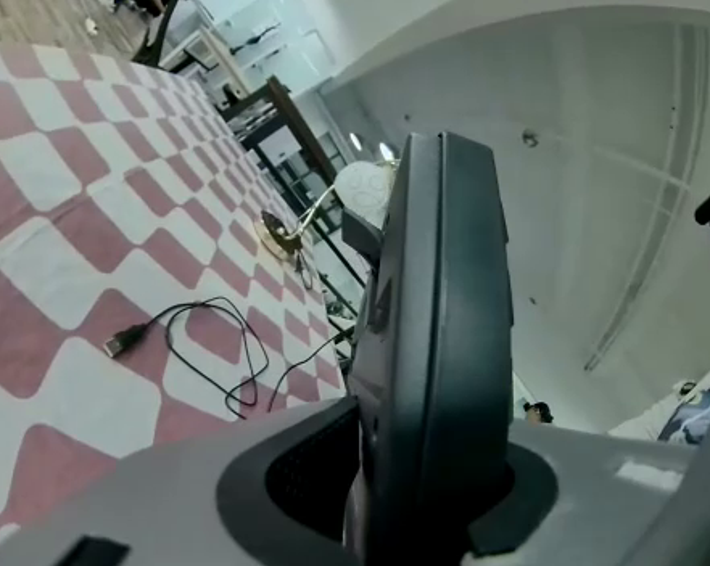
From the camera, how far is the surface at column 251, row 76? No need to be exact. Close to 394 cm.
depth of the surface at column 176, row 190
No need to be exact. Maybe 37 cm.
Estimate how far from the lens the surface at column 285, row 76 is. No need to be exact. It's about 407 cm away.
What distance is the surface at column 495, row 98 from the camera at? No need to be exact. Its depth is about 241 cm.
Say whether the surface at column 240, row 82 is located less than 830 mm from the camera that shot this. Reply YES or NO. NO.
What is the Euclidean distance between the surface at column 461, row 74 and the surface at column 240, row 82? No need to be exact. Roughly 289 cm.
